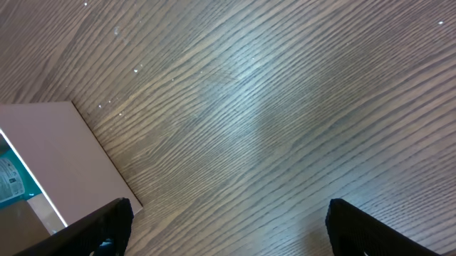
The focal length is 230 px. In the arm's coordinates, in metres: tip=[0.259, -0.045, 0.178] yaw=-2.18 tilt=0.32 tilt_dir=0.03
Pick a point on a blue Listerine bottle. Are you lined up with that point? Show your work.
Blue Listerine bottle: pixel (19, 188)
Spot straight below the gripper: (257, 130)
Gap right in the image ≈ -0.315 m
Gap up in the image ≈ -0.085 m
Image right, in the arm's axes = (cos(yaw), sin(yaw)) = (cos(-2.18), sin(-2.18)) = (-0.572, -0.820)
Image up, in the arm's axes = (-sin(yaw), cos(yaw)) = (0.820, -0.572)
Move = gap right · image right + gap up · image up = -0.315 · (-0.572, -0.820) + (-0.085) · (0.820, -0.572) = (0.110, 0.307) m
Goal = tip + move = (0.259, -0.045) + (0.110, 0.307) = (0.369, 0.262) m
Distance to move = √(0.110² + 0.307²) = 0.326 m
Lined up (within 0.02 m)? 0.326 ≥ 0.02, so no
